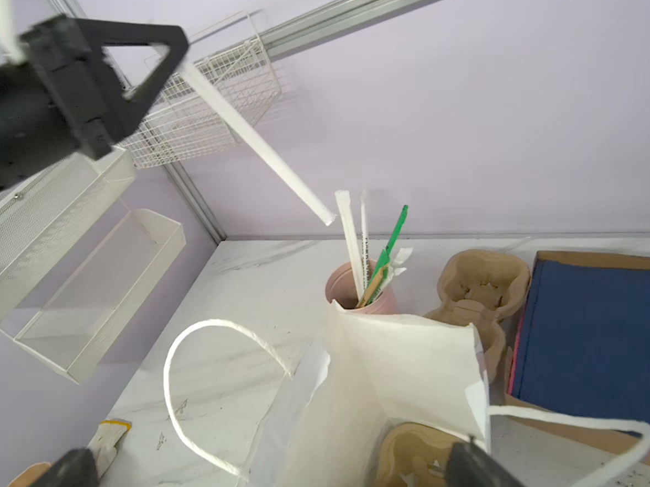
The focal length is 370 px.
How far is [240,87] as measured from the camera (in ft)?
2.144

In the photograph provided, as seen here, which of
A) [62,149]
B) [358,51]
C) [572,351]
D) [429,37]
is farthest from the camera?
[358,51]

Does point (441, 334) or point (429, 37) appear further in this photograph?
point (429, 37)

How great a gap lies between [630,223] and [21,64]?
28.89 inches

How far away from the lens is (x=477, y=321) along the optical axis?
51.4 cm

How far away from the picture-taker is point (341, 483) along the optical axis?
38.6 cm

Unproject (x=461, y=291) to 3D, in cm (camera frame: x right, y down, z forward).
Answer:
(19.4, 6.7, 58.6)

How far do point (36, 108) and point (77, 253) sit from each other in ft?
1.946

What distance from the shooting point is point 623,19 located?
450 millimetres

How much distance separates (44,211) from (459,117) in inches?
27.55

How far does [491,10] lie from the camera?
0.476m

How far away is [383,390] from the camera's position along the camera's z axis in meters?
0.408

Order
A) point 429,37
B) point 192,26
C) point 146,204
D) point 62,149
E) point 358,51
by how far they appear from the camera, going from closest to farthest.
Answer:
point 62,149 → point 429,37 → point 358,51 → point 192,26 → point 146,204

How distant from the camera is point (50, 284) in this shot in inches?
24.64

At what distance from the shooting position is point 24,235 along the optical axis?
568 mm

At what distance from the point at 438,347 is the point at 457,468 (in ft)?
0.693

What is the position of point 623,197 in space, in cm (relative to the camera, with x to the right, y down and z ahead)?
(40.1, -5.8, 58.6)

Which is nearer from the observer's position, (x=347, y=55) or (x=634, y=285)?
(x=634, y=285)

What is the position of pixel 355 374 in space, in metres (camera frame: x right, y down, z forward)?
(0.027, 0.121, 0.373)

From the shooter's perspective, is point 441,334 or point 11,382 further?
point 11,382

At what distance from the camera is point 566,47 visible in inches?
18.96

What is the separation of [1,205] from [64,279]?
16.7 cm

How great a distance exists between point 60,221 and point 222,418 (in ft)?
1.299
